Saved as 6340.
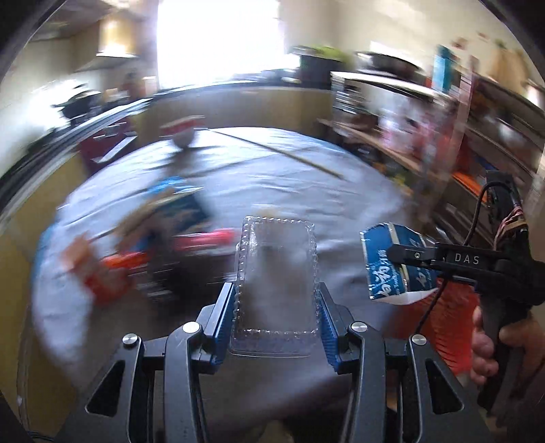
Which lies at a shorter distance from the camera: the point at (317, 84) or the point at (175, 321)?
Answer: the point at (175, 321)
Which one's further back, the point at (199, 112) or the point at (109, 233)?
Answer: the point at (199, 112)
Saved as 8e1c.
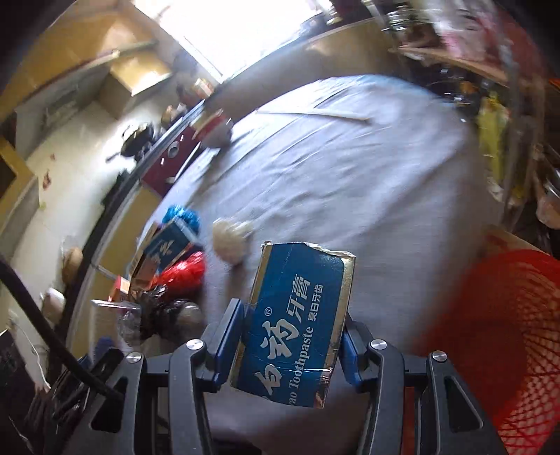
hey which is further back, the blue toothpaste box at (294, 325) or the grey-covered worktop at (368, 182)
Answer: the grey-covered worktop
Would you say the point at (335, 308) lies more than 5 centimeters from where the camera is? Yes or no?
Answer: yes
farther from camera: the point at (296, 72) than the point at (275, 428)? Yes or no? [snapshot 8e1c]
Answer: yes
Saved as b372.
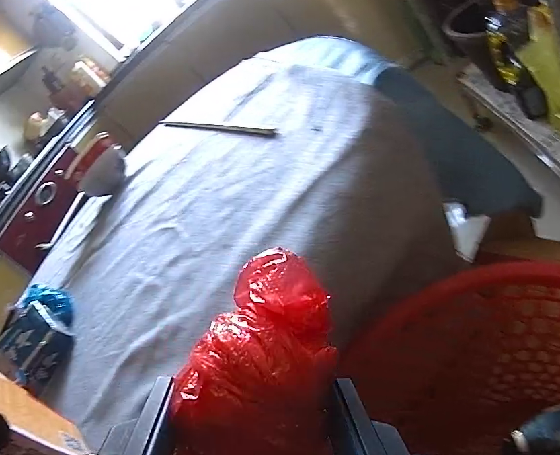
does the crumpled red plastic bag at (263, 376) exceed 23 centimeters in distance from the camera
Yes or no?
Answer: no
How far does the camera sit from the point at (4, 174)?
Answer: 130 centimeters
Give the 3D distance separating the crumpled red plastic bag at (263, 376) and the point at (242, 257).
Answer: 19 centimeters
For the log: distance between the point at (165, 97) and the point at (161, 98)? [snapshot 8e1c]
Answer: 6 centimeters
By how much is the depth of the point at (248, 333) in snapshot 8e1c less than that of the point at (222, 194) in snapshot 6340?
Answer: 27 centimeters
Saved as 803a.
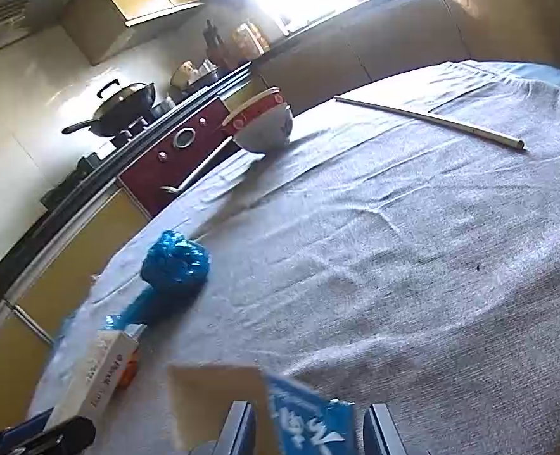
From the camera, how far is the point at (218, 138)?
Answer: 129 centimeters
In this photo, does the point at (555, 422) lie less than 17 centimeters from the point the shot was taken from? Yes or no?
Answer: yes
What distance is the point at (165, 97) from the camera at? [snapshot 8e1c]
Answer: 153 centimeters
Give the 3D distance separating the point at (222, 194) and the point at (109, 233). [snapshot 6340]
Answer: 23 centimeters
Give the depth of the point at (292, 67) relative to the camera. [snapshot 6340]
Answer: 138 centimeters
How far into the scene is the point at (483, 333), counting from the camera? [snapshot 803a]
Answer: 16 centimeters
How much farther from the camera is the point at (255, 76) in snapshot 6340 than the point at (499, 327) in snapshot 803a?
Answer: 125 centimeters
